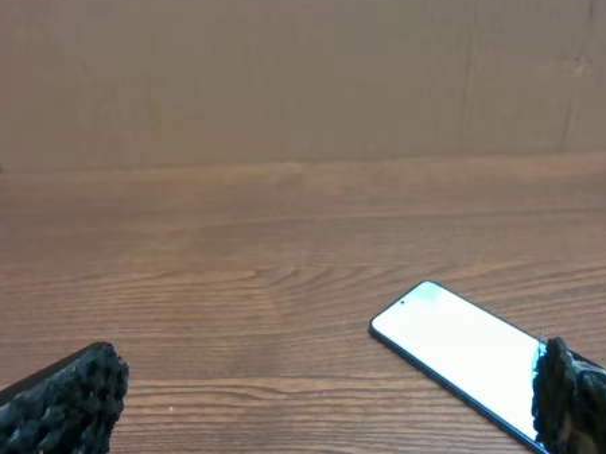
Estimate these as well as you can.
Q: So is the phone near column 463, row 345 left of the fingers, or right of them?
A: Right for the phone near column 463, row 345.
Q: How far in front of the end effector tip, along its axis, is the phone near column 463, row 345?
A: About 16.9 cm, forward only.
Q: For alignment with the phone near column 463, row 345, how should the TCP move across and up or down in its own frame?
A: The gripper should go 9.3 cm right and 15.1 cm down.
